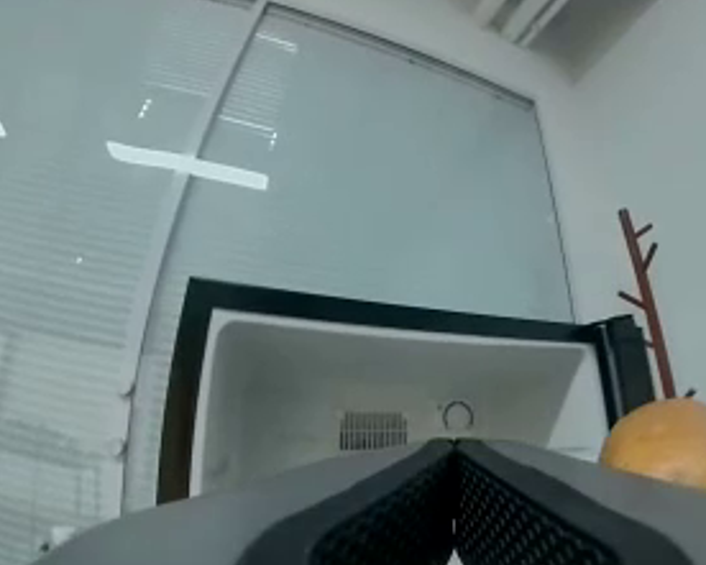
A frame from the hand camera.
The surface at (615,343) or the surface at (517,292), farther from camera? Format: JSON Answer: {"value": "surface at (517,292)"}
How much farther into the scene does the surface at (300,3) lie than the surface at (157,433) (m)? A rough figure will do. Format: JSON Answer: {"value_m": 0.44}
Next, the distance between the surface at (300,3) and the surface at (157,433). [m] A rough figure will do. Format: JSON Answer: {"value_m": 1.25}
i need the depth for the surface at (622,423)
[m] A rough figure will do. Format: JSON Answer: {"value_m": 0.14}
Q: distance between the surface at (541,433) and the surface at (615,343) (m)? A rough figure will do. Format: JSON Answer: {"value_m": 0.14}
